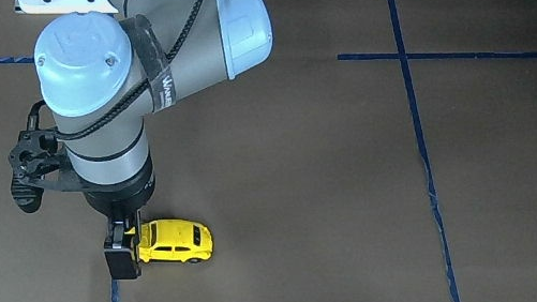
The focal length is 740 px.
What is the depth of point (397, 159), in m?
0.95
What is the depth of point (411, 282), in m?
0.88
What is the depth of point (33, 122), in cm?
74.5
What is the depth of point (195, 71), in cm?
60.4
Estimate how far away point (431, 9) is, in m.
1.06
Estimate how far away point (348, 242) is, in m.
0.90
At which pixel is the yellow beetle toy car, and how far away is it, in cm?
(162, 240), 85.2 cm
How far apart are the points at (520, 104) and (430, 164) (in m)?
0.17
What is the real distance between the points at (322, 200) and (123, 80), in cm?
41.4
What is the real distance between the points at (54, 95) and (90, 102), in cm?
3.1
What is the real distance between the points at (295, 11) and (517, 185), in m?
0.38
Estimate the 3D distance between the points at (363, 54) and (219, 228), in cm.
34.4
